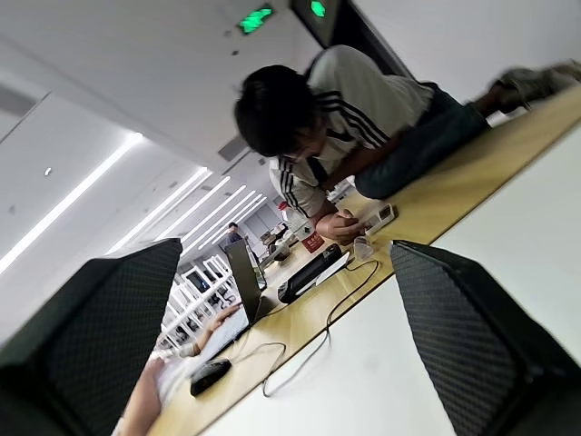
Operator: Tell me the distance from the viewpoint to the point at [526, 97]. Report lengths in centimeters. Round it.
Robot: 71 cm.
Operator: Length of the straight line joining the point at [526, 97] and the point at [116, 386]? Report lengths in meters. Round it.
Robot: 1.00 m.
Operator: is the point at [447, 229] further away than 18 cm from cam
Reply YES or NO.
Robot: YES.
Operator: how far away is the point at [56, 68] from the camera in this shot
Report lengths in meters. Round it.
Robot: 1.68 m.
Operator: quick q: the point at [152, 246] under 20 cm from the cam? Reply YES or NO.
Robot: YES.
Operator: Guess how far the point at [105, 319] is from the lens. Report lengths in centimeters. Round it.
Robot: 6 cm.
